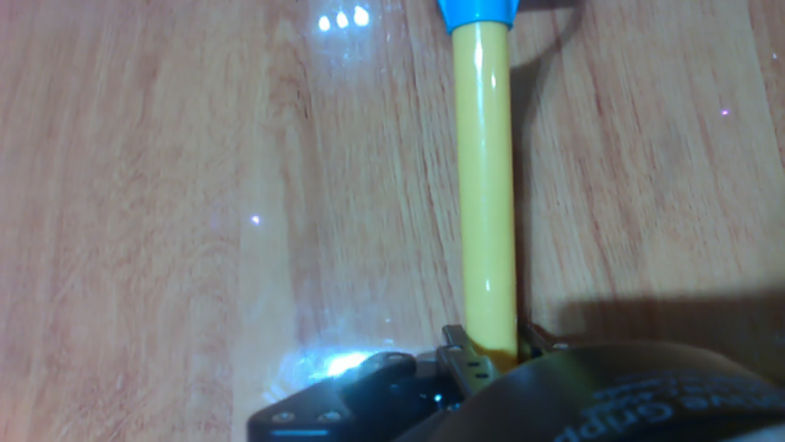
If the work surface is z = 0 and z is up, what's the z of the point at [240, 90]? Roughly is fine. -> 0 centimeters.
